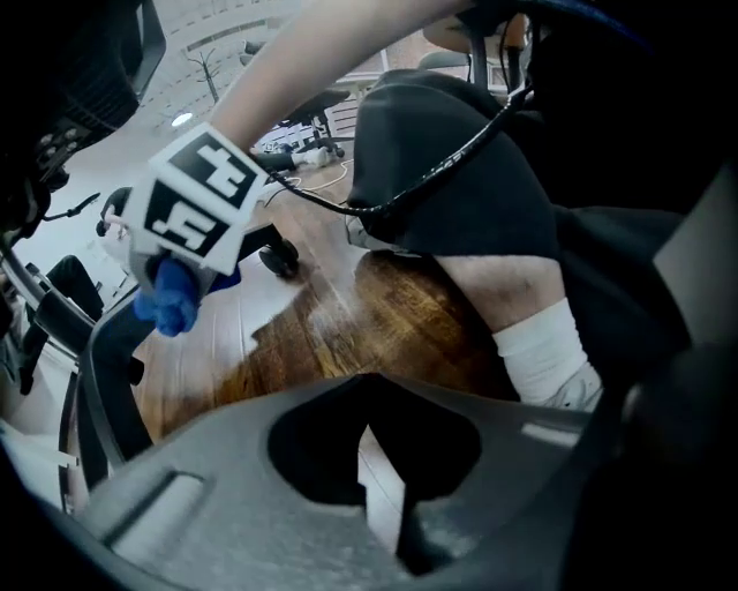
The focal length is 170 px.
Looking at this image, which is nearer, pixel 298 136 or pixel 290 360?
pixel 290 360

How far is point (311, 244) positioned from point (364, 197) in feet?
0.645

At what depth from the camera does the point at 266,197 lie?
68.9 centimetres

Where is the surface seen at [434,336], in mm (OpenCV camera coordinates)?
(75, 51, 188)

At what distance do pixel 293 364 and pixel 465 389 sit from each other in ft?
0.641

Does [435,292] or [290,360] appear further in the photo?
[435,292]

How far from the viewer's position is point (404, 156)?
139 millimetres

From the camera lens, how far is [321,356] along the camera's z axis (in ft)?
0.645

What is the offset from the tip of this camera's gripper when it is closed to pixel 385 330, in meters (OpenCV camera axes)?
(0.012, -0.007, 0.094)

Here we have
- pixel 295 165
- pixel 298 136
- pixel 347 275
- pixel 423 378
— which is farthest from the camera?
pixel 298 136

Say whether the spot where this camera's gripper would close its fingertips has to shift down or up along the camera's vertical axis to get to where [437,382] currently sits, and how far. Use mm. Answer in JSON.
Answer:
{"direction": "down", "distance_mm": 39}

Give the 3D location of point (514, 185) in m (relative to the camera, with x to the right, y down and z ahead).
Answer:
(0.102, -0.074, 0.088)

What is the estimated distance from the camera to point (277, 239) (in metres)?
0.261

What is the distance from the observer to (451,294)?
0.218 metres

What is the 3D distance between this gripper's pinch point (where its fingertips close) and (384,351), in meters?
0.080

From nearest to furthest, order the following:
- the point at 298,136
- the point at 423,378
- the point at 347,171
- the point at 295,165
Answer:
the point at 423,378 → the point at 347,171 → the point at 295,165 → the point at 298,136

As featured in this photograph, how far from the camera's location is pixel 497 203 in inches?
4.02

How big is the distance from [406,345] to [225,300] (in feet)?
1.155

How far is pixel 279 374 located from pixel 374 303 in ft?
0.499

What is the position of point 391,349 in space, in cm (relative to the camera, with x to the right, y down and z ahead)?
(2.6, 6.5, 18.9)

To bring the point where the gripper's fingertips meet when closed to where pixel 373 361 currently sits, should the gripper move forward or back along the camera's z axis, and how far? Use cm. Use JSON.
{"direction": "forward", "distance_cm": 7.3}

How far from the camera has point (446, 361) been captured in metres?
0.168

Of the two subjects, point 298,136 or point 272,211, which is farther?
point 298,136

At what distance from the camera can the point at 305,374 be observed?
0.606ft

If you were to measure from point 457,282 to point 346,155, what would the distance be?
1167mm

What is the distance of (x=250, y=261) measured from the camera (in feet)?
1.183

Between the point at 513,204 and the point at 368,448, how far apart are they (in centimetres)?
23.6
